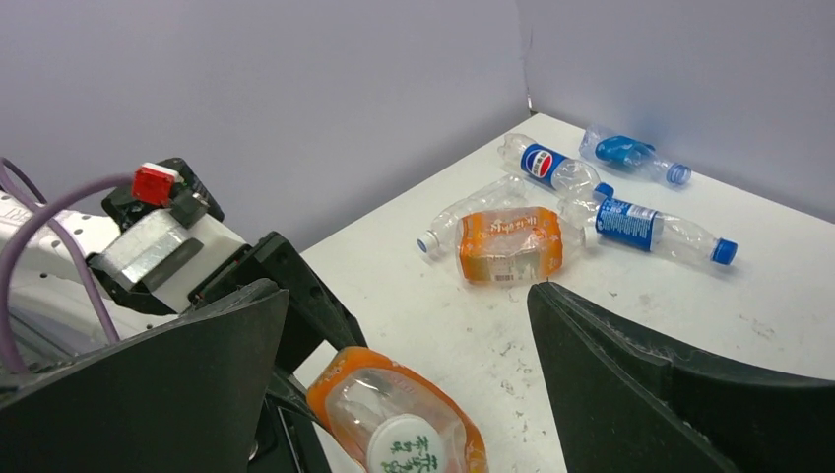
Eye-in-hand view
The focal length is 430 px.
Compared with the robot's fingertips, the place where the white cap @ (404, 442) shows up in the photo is lower.
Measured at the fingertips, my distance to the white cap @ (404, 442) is 8 centimeters.
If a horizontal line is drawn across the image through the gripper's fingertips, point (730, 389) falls below it.
